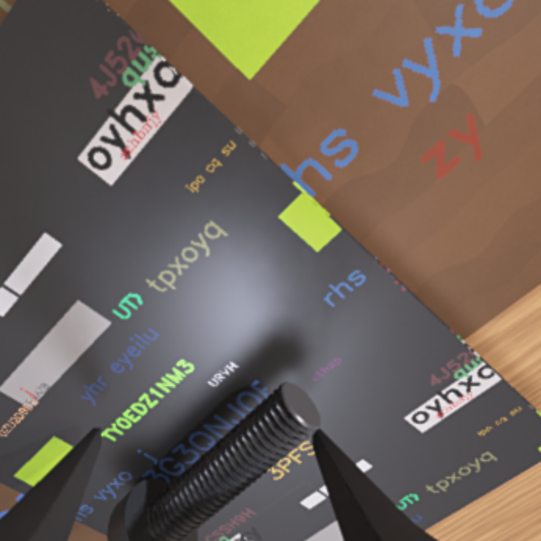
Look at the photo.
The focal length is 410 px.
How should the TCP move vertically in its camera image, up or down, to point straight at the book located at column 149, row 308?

up

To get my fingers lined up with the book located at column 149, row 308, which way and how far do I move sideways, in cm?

left by 1.7 centimeters

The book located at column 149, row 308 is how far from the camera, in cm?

about 12.3 centimeters

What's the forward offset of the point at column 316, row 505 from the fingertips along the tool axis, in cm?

about 2.7 centimeters

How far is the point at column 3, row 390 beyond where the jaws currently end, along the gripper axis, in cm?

about 0.8 centimeters

